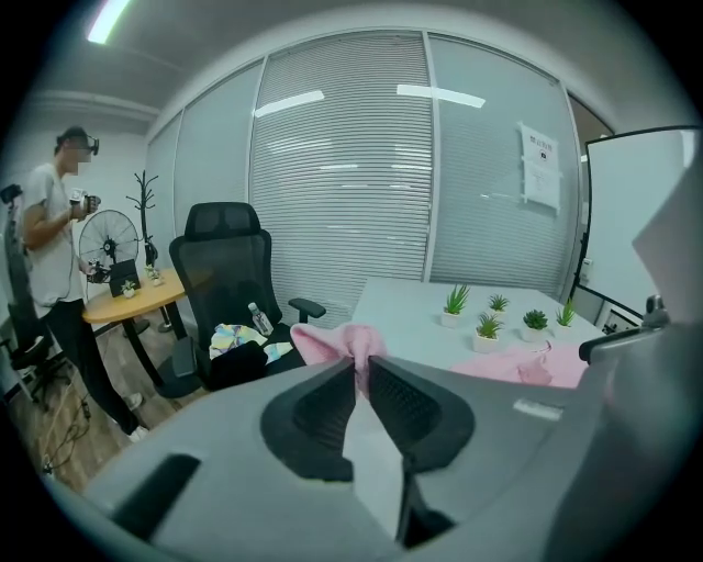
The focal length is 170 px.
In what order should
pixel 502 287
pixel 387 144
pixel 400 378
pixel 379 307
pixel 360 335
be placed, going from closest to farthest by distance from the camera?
pixel 400 378 < pixel 360 335 < pixel 379 307 < pixel 387 144 < pixel 502 287

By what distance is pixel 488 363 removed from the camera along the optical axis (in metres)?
0.275

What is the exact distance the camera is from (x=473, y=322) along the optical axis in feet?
1.456

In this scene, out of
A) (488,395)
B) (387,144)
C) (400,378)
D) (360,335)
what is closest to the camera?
(488,395)

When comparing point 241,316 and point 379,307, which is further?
point 241,316

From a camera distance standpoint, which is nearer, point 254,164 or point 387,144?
point 387,144

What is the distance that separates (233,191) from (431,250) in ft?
4.289

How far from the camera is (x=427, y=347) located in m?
0.354

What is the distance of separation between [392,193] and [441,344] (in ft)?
2.320

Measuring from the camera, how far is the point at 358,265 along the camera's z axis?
2.965 ft

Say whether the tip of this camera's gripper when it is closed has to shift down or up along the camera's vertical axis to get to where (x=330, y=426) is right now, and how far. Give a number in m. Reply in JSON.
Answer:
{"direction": "down", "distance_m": 0.027}

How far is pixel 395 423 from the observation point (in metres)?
0.076

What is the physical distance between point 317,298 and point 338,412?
95.5 cm

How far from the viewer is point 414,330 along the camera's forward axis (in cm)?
41.8

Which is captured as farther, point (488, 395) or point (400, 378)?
point (400, 378)

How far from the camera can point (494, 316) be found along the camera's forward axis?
41.6cm

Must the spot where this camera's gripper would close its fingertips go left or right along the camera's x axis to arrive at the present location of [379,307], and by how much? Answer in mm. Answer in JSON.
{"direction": "right", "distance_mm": 68}

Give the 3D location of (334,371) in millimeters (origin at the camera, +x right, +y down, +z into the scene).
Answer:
(-12, 52, 85)

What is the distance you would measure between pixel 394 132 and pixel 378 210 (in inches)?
16.55

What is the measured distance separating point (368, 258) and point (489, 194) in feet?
2.422

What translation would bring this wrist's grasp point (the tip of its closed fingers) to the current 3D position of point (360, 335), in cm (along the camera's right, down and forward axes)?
(-0.5, -1.0, 1.1)

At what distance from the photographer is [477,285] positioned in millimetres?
823

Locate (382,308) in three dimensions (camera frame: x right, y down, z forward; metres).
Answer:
(0.086, 0.103, 0.538)

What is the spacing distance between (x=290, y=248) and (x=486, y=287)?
110.9cm

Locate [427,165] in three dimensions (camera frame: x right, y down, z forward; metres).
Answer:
(0.350, -0.557, 0.689)

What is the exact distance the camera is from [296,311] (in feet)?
3.497

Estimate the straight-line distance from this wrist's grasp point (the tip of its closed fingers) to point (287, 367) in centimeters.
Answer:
68.8
